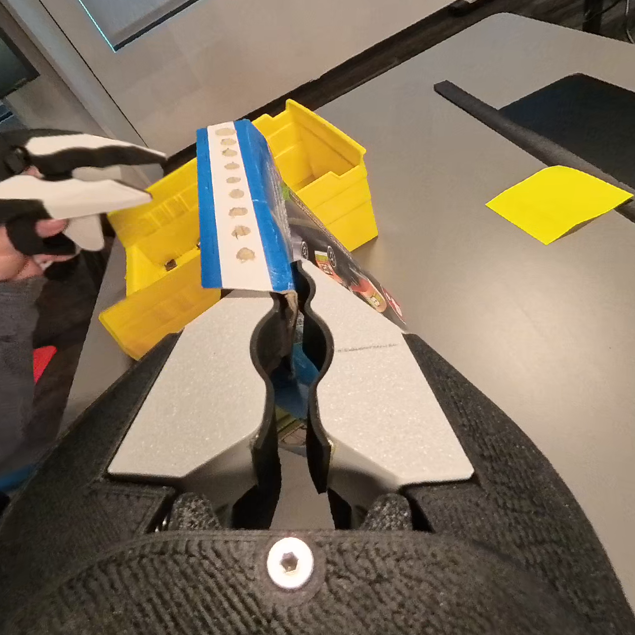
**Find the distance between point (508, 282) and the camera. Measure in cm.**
~32.2 centimeters

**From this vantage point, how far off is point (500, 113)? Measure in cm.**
~46.0 centimeters

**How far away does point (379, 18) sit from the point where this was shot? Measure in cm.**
~241.1 centimeters

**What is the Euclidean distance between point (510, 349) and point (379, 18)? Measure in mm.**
~2918 millimeters

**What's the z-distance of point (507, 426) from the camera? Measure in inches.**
~3.0 inches

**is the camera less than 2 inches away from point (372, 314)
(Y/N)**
N

